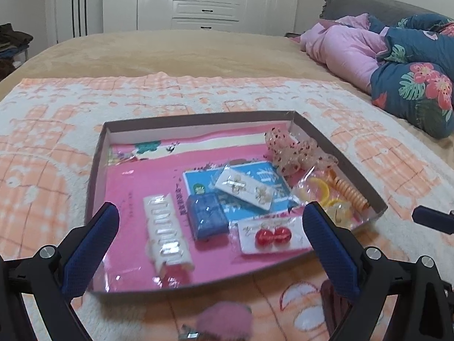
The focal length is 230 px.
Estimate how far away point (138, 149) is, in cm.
30.0
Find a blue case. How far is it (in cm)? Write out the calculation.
Position in the image: (206, 216)
Edges: (188, 219), (223, 210)
Size in pixels = sqrt((223 - 188)^2 + (219 - 210)^2) = 36 px
Actual size ≈ 3.3 cm
Depth = focal length * actual size / size in pixels = 230 * 3.3 / 36 = 21.1 cm
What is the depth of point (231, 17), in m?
2.38
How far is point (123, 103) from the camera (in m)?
0.41
